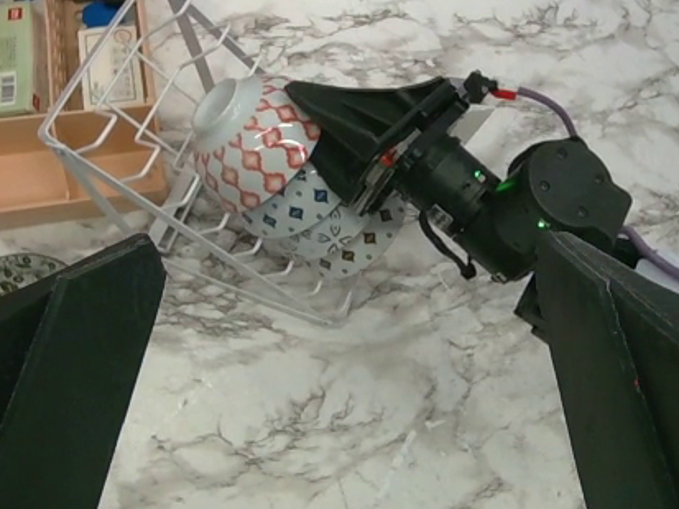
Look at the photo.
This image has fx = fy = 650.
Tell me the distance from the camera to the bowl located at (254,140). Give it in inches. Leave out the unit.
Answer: 18
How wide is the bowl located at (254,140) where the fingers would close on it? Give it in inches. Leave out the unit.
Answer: 3
